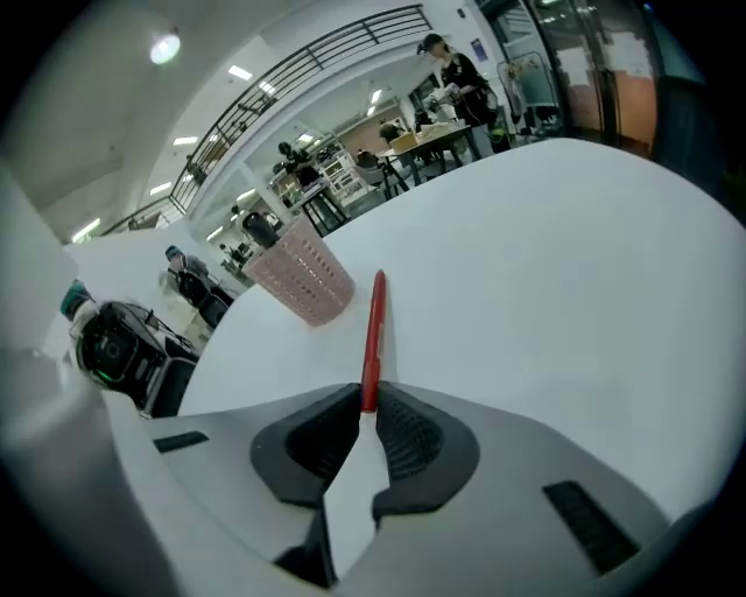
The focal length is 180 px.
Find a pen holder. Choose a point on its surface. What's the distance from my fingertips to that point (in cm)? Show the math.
Where the fingertips would meet: at (359, 378), depth ~ 10.7 cm
Pen holder: at (304, 283), depth ~ 16.3 cm
Forward = object depth - fingertip depth = 16.3 - 10.7 = 5.6 cm
Right of the fingertips ~ -5.6 cm
Down from the fingertips ~ -6.4 cm
Total distance = sqrt(forward**2 + right**2 + down**2) = sqrt(5.6**2 + (-5.6)**2 + (-6.4)**2) = 10.2 cm
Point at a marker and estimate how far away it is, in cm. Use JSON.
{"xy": [373, 332], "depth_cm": 13.9}
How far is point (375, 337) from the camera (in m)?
0.136
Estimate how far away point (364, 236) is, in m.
0.309
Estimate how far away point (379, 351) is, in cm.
12.8
